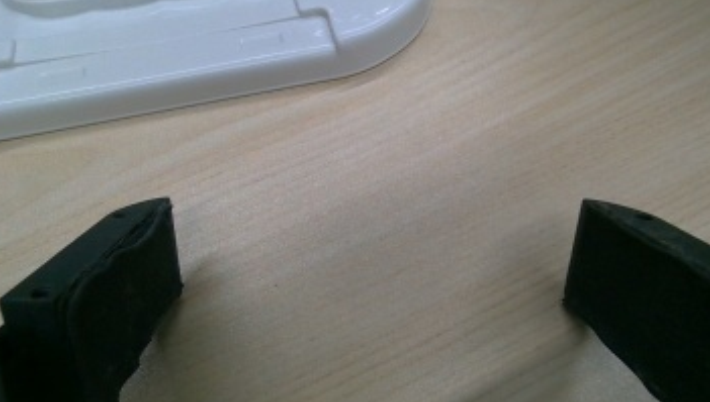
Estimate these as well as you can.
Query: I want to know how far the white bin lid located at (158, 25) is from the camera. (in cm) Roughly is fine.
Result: about 13 cm
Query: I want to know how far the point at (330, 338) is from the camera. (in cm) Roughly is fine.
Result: about 10 cm
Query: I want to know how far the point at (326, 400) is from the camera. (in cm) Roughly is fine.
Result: about 9 cm
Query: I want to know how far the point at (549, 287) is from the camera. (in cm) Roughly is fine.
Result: about 10 cm
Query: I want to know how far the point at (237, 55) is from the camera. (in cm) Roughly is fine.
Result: about 12 cm
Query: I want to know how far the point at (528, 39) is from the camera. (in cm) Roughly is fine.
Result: about 14 cm
